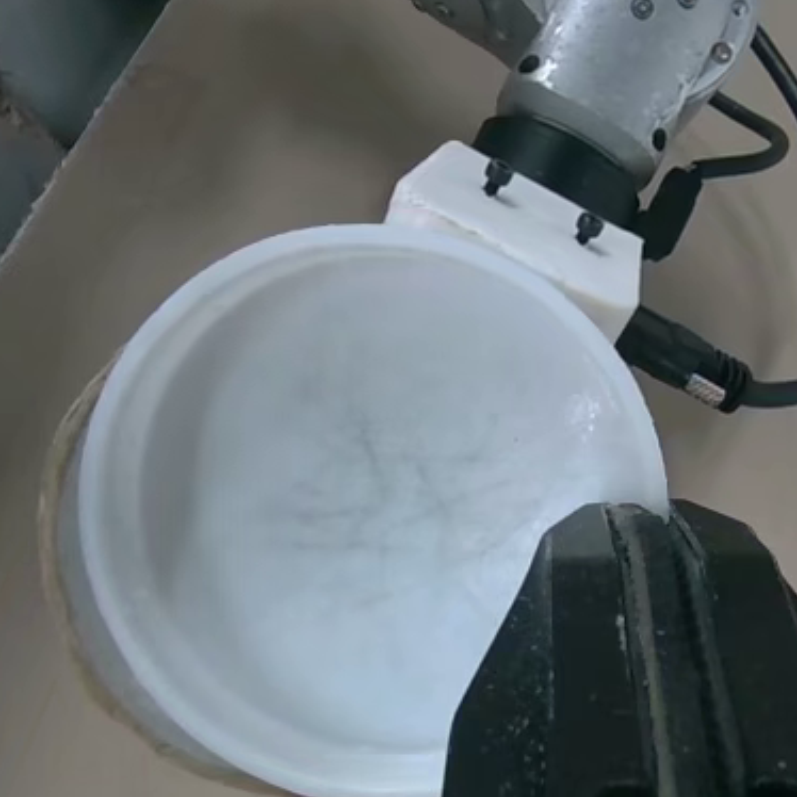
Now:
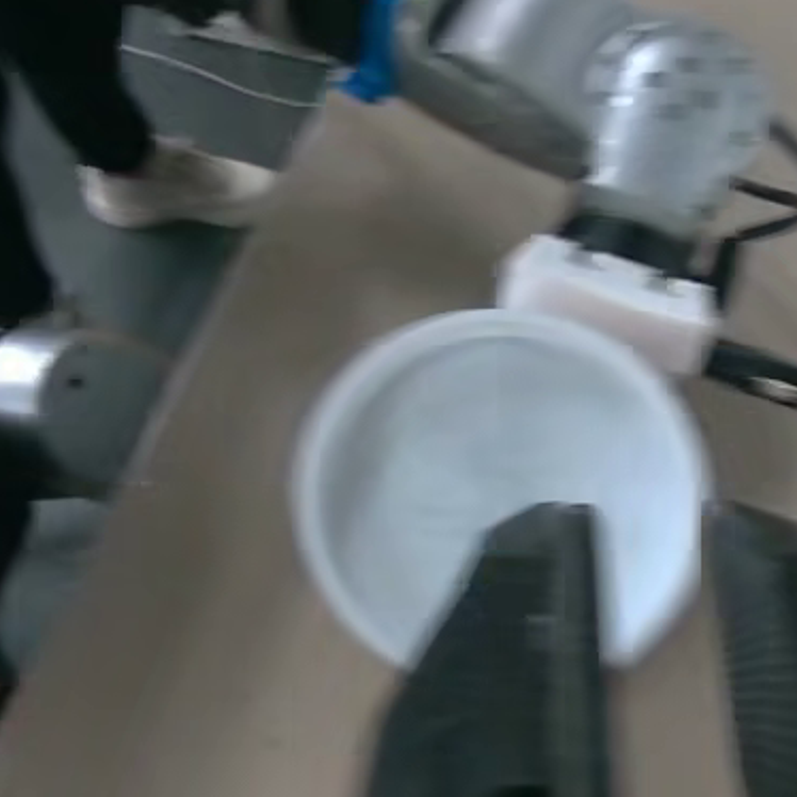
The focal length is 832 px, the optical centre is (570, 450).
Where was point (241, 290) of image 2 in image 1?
[110, 118]
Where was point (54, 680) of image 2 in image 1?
out of view
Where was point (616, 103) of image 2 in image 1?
out of view
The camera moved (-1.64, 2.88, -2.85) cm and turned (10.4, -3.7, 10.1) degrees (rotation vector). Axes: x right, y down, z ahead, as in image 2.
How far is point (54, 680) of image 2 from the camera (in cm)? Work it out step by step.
Match in image 1: out of view, so can't triangulate
Depth ~ 24.5 cm
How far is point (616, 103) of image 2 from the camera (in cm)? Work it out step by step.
Match in image 1: out of view, so can't triangulate
Depth ~ 24.0 cm
